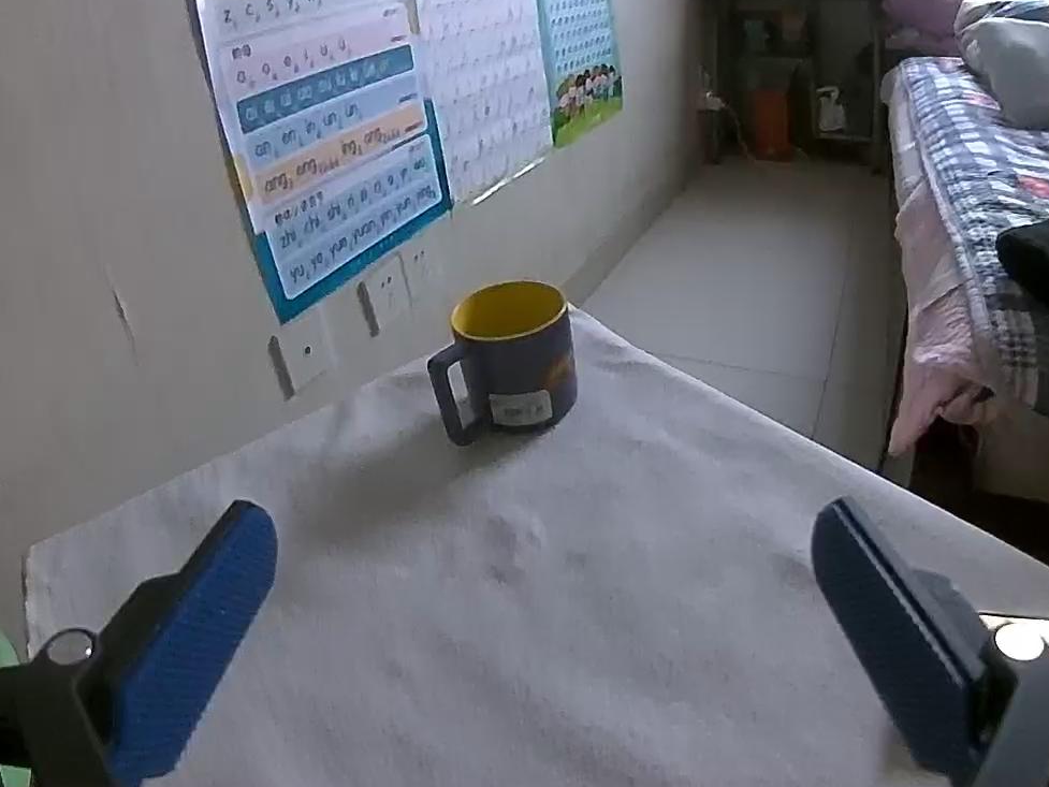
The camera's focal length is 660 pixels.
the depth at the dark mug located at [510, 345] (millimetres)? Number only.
440

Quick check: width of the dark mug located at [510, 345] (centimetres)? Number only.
10.1

